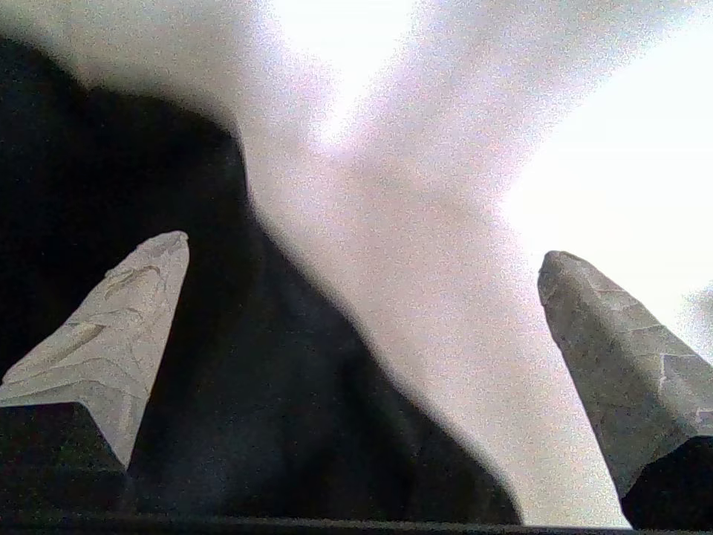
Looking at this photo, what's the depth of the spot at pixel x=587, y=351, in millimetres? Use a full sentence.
Measured from the camera, the spot at pixel x=587, y=351 is 103 mm away.
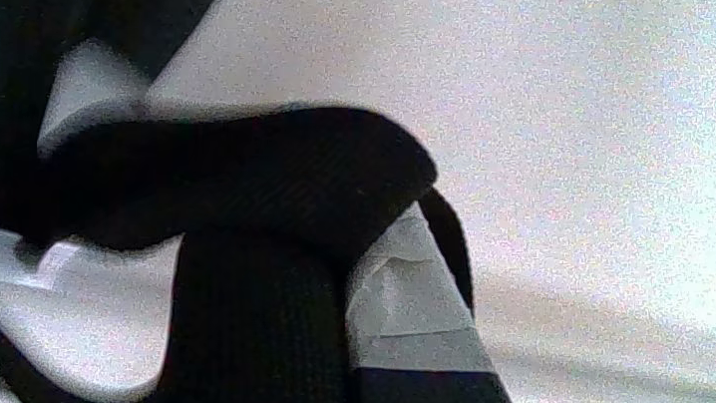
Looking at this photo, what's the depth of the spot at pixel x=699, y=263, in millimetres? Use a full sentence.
Measured from the camera, the spot at pixel x=699, y=263 is 331 mm away.
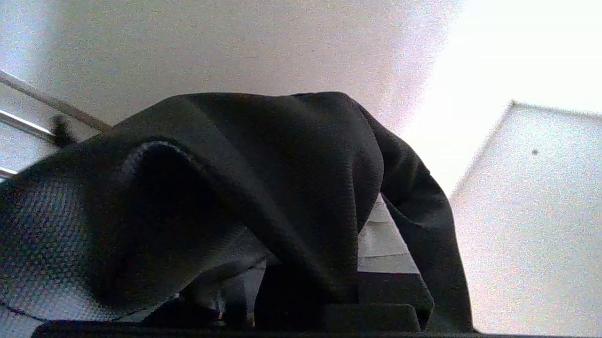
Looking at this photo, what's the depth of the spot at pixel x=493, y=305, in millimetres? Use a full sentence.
Measured from the camera, the spot at pixel x=493, y=305 is 593 mm away.
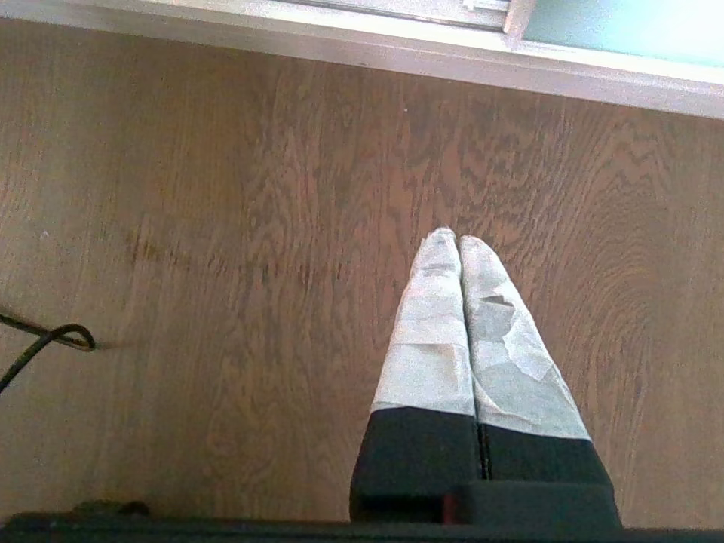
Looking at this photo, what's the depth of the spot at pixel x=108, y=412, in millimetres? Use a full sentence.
Measured from the camera, the spot at pixel x=108, y=412 is 614 mm away.
